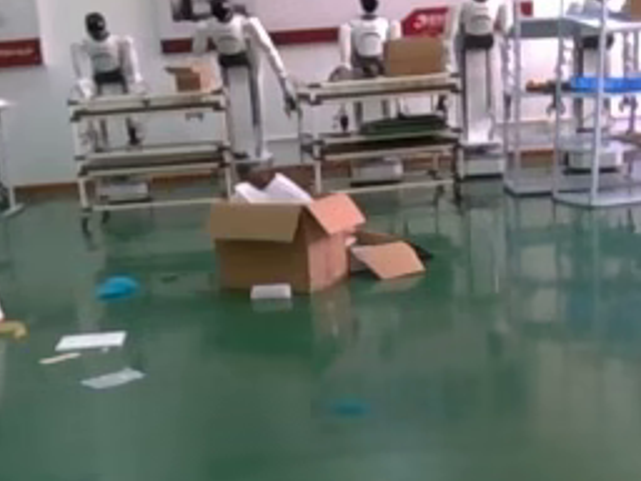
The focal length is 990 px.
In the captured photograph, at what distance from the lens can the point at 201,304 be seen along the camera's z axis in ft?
15.363

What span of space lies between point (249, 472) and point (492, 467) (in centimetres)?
71.9

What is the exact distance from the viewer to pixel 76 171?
688.1cm

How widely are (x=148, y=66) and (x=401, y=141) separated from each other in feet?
5.867

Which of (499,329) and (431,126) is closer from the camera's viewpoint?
(499,329)

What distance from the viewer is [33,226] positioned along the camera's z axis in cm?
647.8

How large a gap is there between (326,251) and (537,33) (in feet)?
9.857

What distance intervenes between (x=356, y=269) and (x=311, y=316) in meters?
0.687

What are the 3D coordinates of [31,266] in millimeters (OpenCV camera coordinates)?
(-1599, 152, 5439)

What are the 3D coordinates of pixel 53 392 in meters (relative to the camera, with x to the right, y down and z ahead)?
(-0.992, 0.565, 3.607)

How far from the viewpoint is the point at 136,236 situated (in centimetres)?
612.6

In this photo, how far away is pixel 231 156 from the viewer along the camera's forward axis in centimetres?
686.0

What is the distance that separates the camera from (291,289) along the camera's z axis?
4.448m

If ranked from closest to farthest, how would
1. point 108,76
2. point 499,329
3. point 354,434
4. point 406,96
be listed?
point 354,434 → point 499,329 → point 108,76 → point 406,96

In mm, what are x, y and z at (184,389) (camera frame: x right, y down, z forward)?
(-503, 551, 3582)

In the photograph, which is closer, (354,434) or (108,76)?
(354,434)

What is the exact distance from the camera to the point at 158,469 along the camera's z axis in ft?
9.564

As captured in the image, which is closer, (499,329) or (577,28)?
(499,329)

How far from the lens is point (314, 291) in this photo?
4.560 metres

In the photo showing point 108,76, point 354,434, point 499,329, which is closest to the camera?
point 354,434

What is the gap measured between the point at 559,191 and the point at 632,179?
0.548m

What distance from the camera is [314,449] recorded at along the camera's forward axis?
3.014 meters

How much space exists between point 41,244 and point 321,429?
130.46 inches
